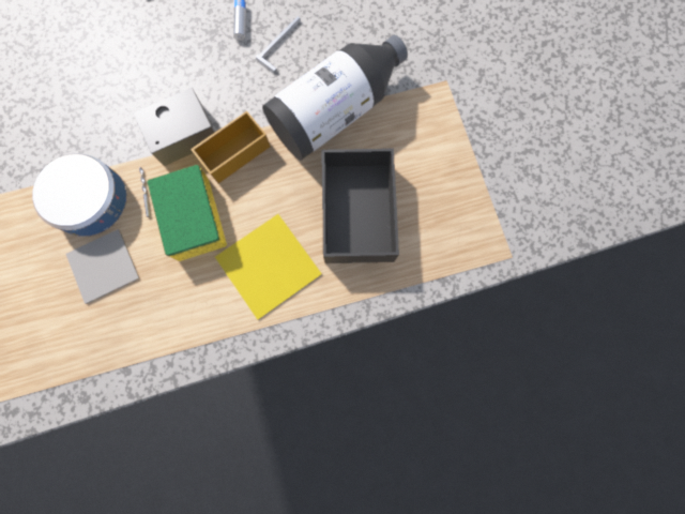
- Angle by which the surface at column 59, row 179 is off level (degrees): 0
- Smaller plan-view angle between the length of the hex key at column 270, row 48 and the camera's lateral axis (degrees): 50
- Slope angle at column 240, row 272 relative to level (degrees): 0
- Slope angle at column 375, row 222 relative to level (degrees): 0
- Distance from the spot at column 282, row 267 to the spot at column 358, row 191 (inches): 5
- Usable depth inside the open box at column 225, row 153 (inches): 1
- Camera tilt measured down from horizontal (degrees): 78
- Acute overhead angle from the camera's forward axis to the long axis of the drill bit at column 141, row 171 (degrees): 13
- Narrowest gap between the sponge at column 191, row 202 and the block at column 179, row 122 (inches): 1
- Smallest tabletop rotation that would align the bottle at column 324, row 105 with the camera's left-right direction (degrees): 39
